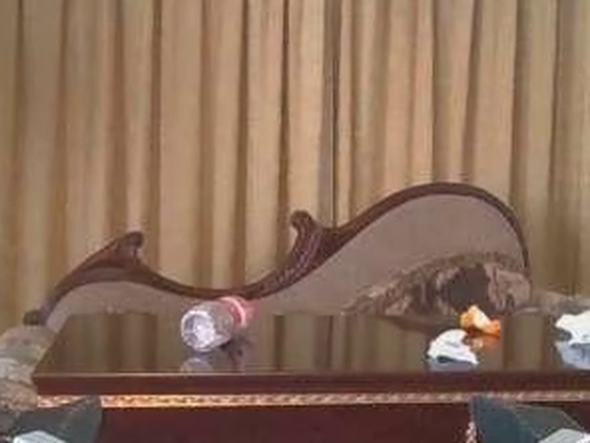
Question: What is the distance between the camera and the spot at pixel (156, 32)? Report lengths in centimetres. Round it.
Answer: 308 cm or so.

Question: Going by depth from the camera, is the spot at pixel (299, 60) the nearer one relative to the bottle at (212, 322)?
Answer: no

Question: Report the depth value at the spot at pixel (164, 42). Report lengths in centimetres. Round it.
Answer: It's 308 cm away.

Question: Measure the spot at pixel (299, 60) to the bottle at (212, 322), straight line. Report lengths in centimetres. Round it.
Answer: Close to 220 cm.

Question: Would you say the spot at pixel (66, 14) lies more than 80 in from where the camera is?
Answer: yes

